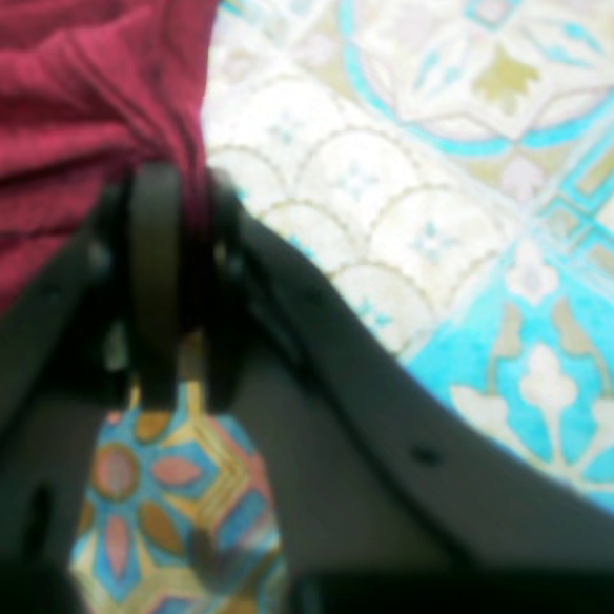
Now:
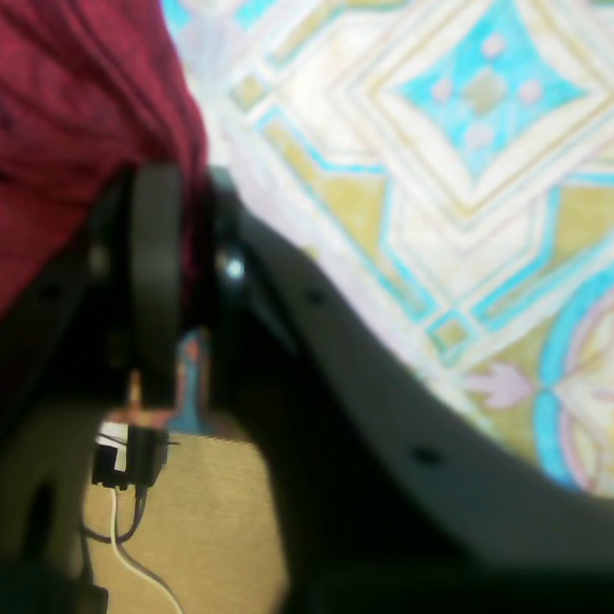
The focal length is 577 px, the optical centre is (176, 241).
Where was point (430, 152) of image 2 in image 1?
out of view
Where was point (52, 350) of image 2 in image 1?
on the gripper
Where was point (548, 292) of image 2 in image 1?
out of view
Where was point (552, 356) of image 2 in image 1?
out of view
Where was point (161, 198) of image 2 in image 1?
on the gripper
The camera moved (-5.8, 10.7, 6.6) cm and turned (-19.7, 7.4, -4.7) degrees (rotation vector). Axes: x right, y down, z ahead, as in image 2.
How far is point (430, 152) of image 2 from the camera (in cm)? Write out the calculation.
Match in image 1: out of view, so can't triangulate
Depth: about 13.0 cm
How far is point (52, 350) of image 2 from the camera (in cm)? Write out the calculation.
Match in image 1: it moves with the camera, so can't triangulate
Depth: about 7.2 cm
